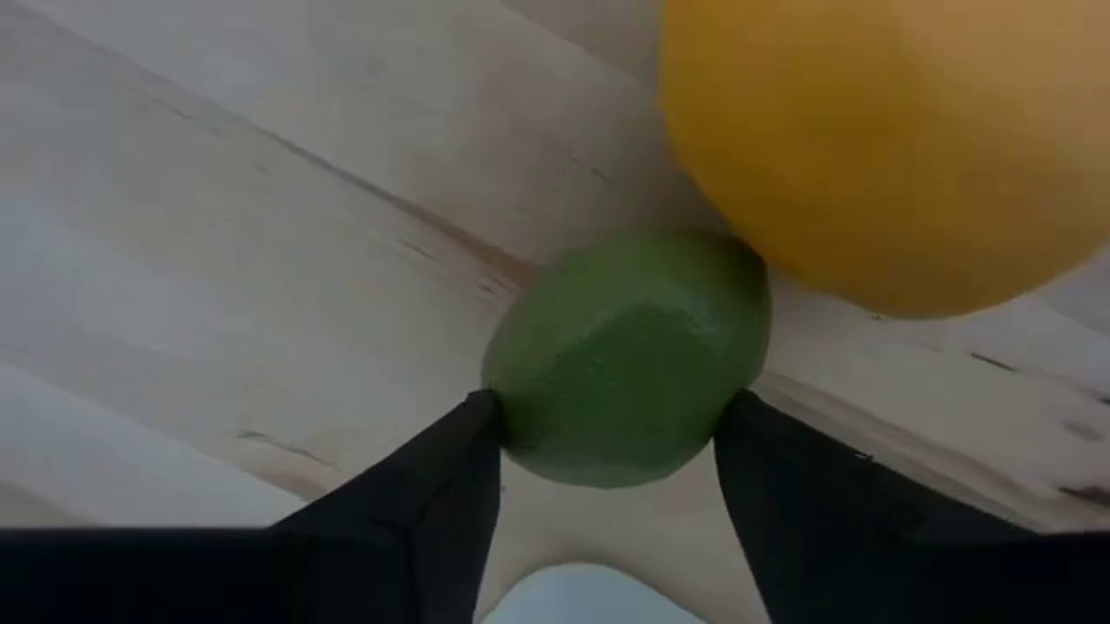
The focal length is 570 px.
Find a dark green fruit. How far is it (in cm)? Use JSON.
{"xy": [628, 356], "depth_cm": 9.5}
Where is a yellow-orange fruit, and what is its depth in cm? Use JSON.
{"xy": [885, 139], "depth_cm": 7.0}
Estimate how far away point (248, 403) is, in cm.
15.1
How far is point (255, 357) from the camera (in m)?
0.147
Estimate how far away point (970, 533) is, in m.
0.055
